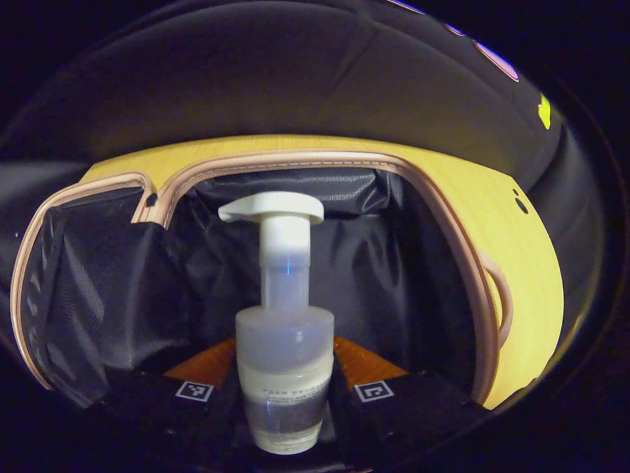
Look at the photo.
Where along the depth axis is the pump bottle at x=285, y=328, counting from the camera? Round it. ~8 cm
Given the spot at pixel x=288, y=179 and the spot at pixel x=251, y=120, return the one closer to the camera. the spot at pixel x=288, y=179
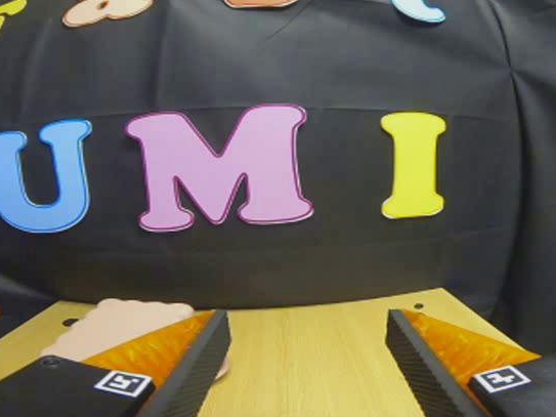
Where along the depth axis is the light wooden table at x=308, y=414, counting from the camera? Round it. ~38 cm
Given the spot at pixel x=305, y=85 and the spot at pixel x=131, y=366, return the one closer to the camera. the spot at pixel x=131, y=366
